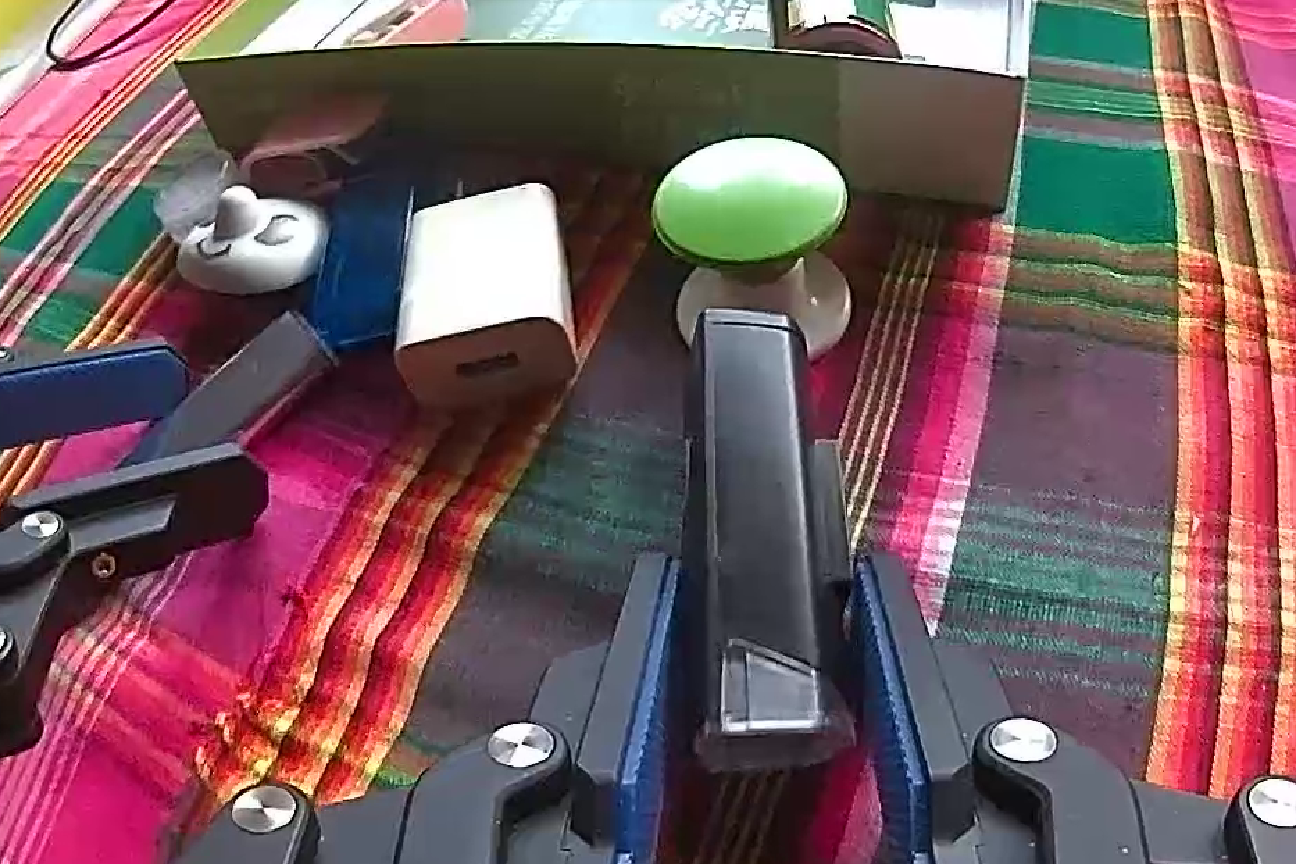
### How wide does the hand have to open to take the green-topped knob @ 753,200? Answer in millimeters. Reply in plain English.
Around 34 millimeters, I'd say.

